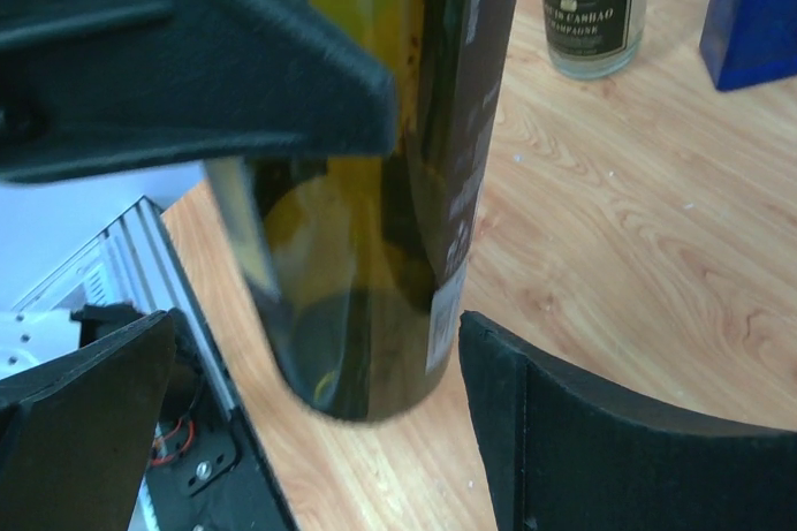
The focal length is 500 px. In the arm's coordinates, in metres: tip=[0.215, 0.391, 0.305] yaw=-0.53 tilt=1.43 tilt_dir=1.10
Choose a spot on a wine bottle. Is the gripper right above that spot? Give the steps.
Wine bottle: pixel (348, 227)
Going straight down, the gripper lands at: (315, 324)
Error right in the image ~ 0.027 m
Error up in the image ~ 0.004 m
Image right, in the arm's axes = (cos(yaw), sin(yaw)) = (cos(-0.53), sin(-0.53)) = (0.863, -0.506)
Image up, in the arm's axes = (-sin(yaw), cos(yaw)) = (0.506, 0.863)
Move = error right * image right + error up * image up = 0.027 * (0.863, -0.506) + 0.004 * (0.506, 0.863) = (0.025, -0.010) m
Goal = tip + move = (0.215, 0.391) + (0.025, -0.010) = (0.240, 0.381) m
Length of the move = sqrt(0.025**2 + (-0.010)**2) = 0.027 m
Lined up (within 0.02 m)? 0.027 >= 0.02, so no
